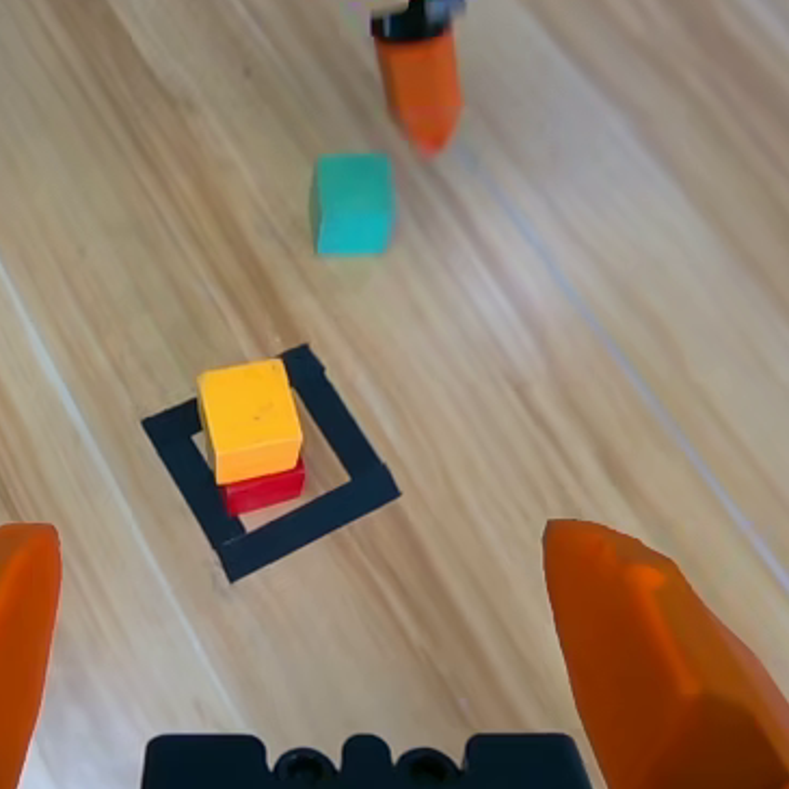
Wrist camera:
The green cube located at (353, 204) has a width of 1.8 inches.
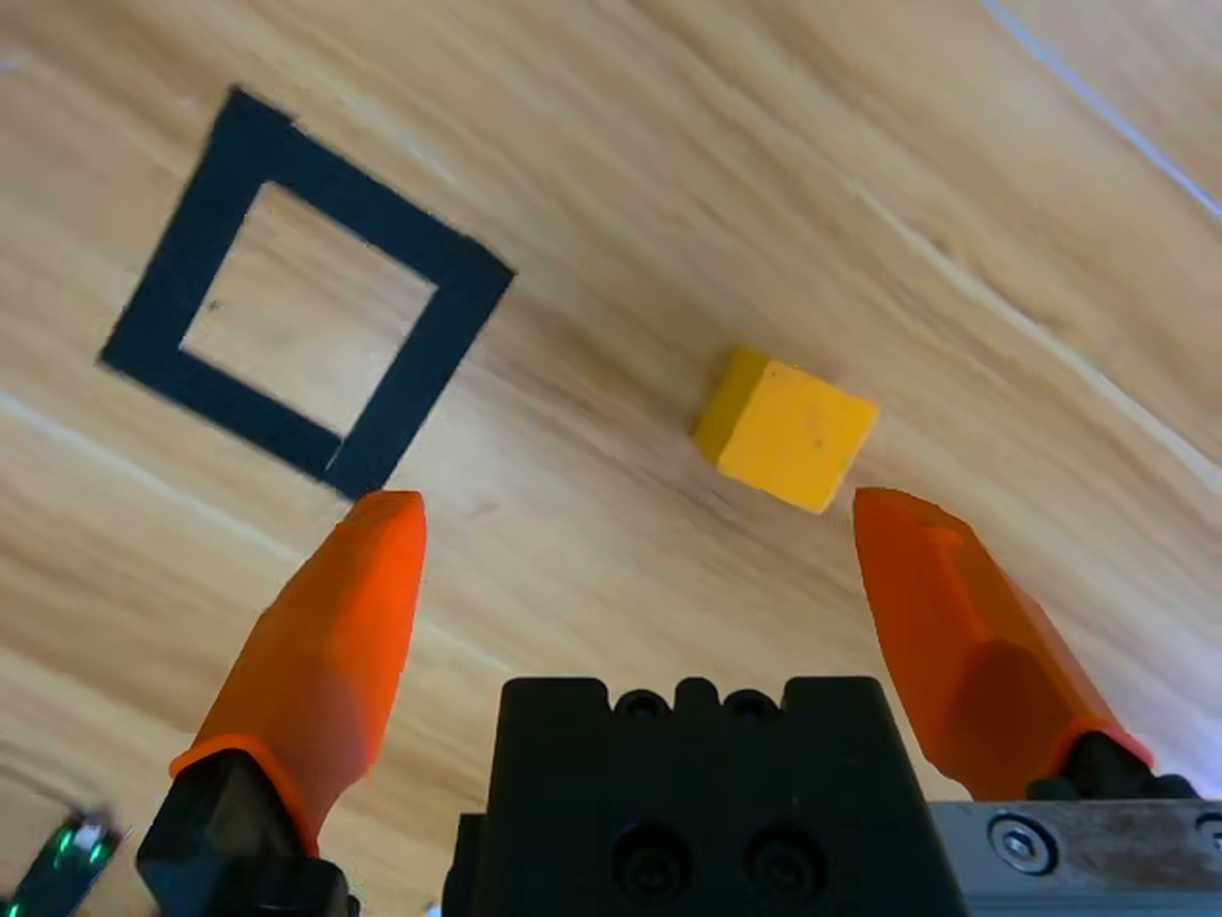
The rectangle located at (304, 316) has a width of 4.0 inches.
